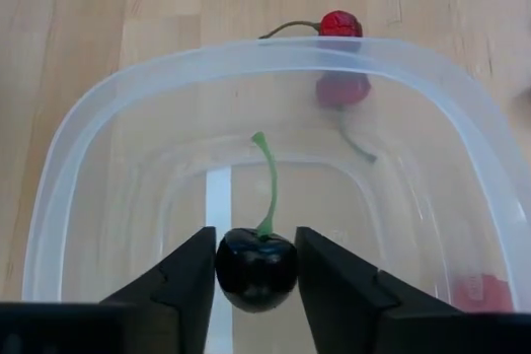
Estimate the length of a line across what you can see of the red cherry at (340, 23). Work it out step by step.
Real size ≈ 2.0 cm
Edges: (320, 22), (360, 24)
Size in the image = √((360 − 320)² + (24 − 22)²) = 40 px
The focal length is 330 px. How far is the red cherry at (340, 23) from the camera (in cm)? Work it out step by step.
Depth = focal length × real size / size in the image = 330 × 2.0 / 40 = 16.5 cm
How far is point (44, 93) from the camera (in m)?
0.183
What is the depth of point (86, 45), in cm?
18.9
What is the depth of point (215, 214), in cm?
15.4
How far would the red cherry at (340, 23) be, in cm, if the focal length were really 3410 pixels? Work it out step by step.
Depth = focal length × real size / size in the image = 3410 × 2.0 / 40 = 170.5 cm
